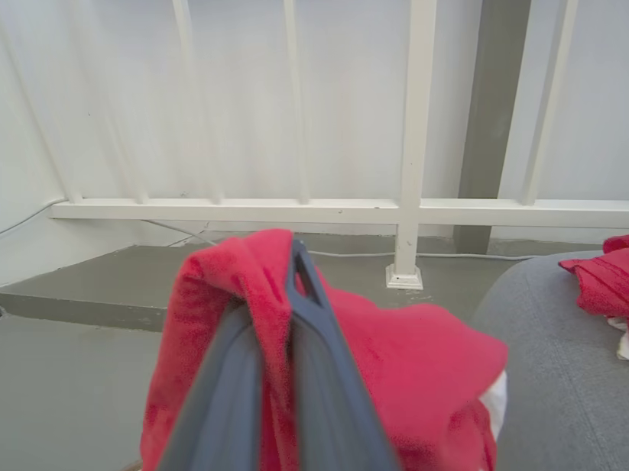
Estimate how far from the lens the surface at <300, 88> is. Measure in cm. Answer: about 65.9 centimetres
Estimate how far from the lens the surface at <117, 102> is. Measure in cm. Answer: about 72.0 centimetres
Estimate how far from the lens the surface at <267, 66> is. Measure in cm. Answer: about 87.2 centimetres
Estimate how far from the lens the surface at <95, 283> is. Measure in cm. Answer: about 87.4 centimetres
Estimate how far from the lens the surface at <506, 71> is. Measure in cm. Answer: about 77.1 centimetres
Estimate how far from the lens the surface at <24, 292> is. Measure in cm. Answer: about 85.1 centimetres
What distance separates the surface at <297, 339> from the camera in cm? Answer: about 7.3 centimetres
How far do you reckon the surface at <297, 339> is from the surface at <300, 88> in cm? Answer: about 65.1 centimetres
